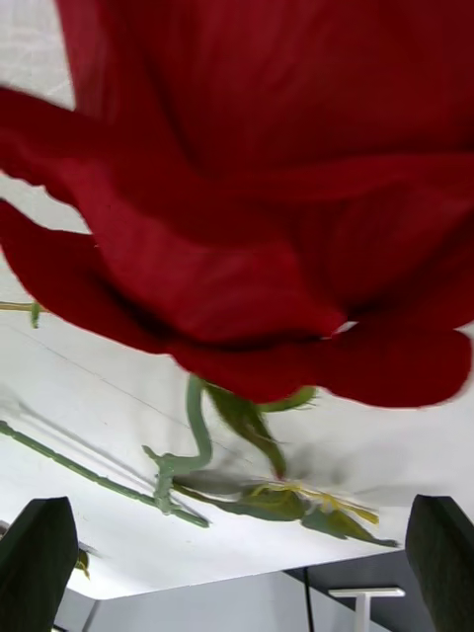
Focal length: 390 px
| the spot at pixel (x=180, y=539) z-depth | 35.5cm. |
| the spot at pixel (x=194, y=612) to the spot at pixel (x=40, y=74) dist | 277.0cm. |
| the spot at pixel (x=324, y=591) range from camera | 269.6cm. |
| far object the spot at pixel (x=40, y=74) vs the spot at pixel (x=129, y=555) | The spot at pixel (x=129, y=555). |
